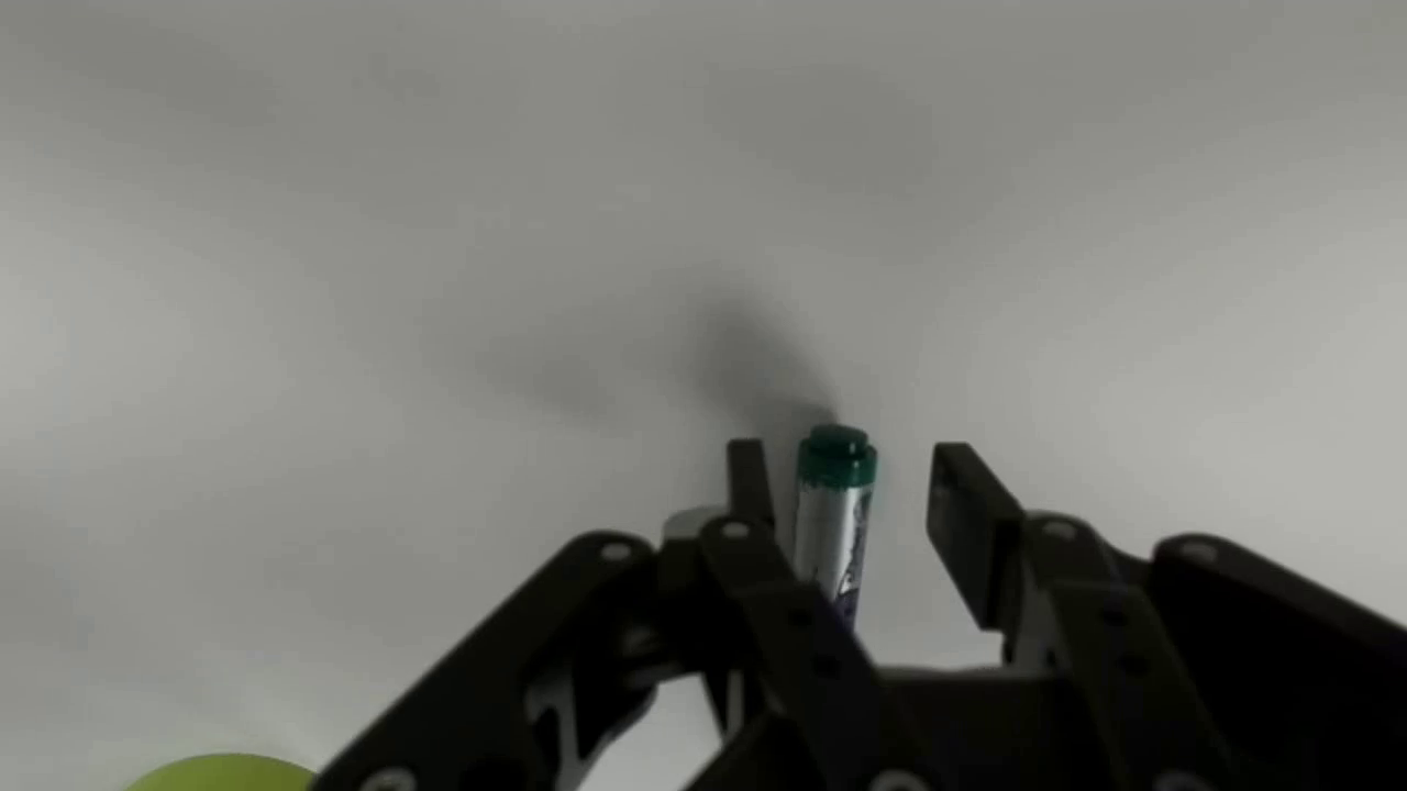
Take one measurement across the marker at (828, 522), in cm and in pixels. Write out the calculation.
Actual span ≈ 1.7 cm
Edges: (795, 519), (866, 526)
Apparent span = sqrt((866 - 795)^2 + (526 - 519)^2) = 71 px
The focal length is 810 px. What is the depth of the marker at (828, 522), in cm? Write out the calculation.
Depth = focal length * actual span / apparent span = 810 * 1.7 / 71 = 19.4 cm
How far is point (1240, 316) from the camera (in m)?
0.21
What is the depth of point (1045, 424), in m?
0.21
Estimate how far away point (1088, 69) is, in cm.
18.9
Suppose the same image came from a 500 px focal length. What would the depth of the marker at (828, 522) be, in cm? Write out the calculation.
Depth = focal length * actual span / apparent span = 500 * 1.7 / 71 = 12.0 cm
